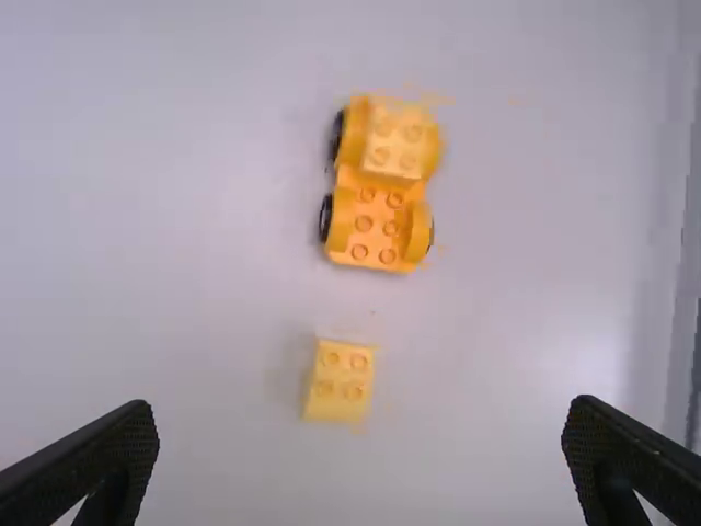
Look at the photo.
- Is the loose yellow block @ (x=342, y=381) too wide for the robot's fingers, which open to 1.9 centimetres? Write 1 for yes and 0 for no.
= 1
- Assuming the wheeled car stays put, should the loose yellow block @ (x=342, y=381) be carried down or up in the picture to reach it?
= up
